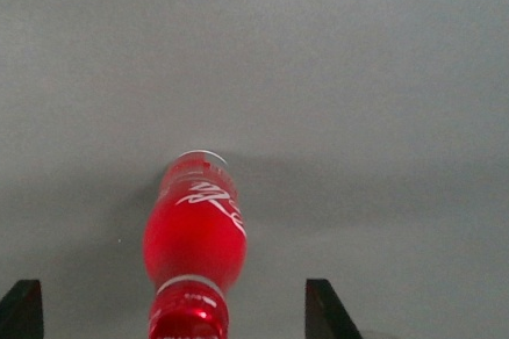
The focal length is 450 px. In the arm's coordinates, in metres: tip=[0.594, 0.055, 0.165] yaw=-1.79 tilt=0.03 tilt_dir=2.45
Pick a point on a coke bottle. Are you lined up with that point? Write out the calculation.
Coke bottle: at (194, 255)
Where the gripper would land: (169, 283)
Gap right in the picture ≈ 0.008 m
Gap up in the picture ≈ -0.002 m
Picture right, in the arm's axes = (cos(yaw), sin(yaw)) = (cos(-1.79), sin(-1.79)) = (-0.217, -0.976)
Picture up, in the arm's axes = (-sin(yaw), cos(yaw)) = (0.976, -0.217)
Move = gap right × picture right + gap up × picture up = 0.008 × (-0.217, -0.976) + (-0.002) × (0.976, -0.217) = (-0.004, -0.007) m
Target = tip + move = (0.594, 0.055) + (-0.004, -0.007) = (0.590, 0.048) m
Distance to move = √((-0.004)² + (-0.007)²) = 0.008 m
Lined up (within 0.02 m)? 0.008 < 0.02, so yes
